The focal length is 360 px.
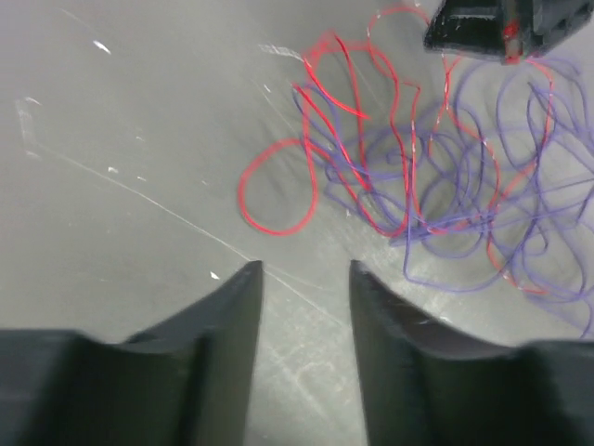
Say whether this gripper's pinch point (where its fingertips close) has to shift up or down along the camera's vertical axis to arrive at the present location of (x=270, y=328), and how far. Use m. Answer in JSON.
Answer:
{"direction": "down", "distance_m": 0.061}

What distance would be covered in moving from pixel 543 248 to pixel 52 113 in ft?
1.336

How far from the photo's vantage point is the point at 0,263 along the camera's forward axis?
0.825ft

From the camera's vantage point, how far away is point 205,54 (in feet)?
0.900

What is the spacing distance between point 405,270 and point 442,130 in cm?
12.1

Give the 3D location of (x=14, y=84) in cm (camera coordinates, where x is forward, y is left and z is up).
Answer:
(25.5, 20.4, 9.9)

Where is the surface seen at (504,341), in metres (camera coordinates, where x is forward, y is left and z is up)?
(0.307, -0.173, -0.101)

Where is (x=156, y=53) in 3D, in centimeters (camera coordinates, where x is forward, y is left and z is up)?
(26.9, 10.9, 12.7)

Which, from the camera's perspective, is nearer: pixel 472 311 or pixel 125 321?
pixel 125 321

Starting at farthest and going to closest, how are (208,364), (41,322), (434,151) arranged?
(434,151)
(41,322)
(208,364)

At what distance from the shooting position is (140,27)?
0.878 ft

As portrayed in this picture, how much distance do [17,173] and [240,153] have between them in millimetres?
158

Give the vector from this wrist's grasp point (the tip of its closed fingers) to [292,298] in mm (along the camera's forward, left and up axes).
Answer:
(132, 8, -39)

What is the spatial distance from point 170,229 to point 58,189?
8.4 cm

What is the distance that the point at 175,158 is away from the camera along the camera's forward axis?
0.270 metres

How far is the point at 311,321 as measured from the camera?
28.3 cm

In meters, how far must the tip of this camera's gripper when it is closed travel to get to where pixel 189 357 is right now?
0.085

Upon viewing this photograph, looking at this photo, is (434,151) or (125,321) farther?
(434,151)

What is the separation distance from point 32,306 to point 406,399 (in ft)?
0.917

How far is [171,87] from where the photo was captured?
10.64 inches

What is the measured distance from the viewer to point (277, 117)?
0.282 m

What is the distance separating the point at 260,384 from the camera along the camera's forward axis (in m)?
0.277

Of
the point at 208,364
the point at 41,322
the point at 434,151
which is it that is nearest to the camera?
the point at 208,364

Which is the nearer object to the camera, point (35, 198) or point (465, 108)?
point (35, 198)

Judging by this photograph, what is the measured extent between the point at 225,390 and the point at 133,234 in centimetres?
20.2

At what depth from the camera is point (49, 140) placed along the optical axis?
257mm

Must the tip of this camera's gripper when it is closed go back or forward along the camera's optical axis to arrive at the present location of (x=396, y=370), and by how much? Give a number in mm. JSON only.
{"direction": "back", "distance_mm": 69}
